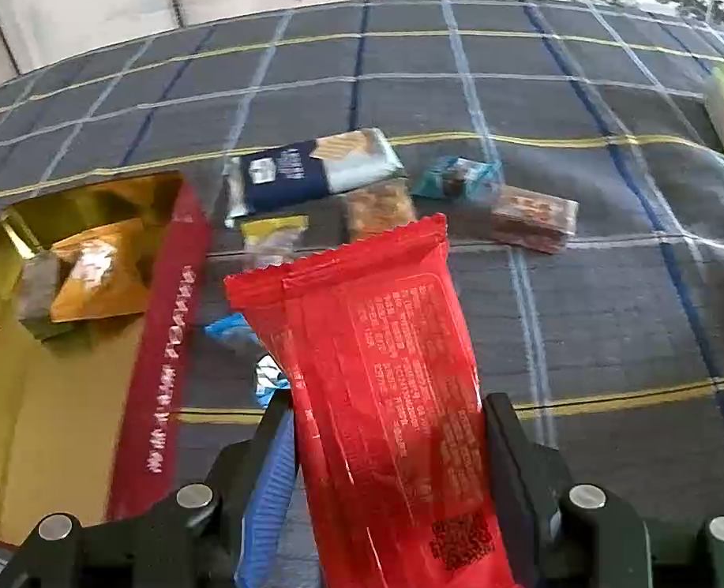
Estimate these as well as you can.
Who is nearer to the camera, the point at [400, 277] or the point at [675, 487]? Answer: The point at [400, 277]
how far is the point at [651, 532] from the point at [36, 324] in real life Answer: 0.330 m
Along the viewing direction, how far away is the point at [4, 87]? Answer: 0.609 m
